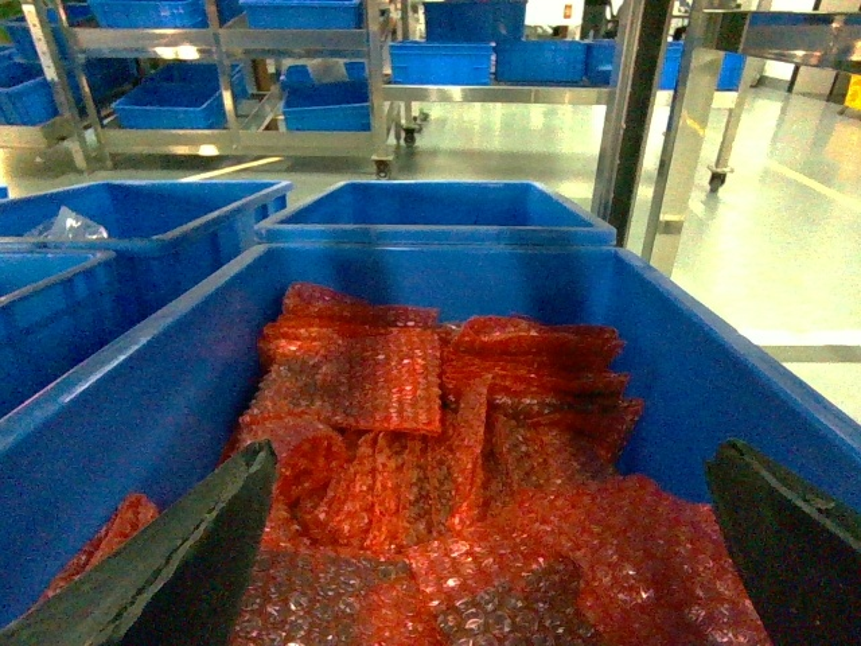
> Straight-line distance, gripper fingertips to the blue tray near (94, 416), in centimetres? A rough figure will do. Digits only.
22
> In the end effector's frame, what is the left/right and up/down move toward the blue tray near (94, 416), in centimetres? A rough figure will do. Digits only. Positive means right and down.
(-17, 9)
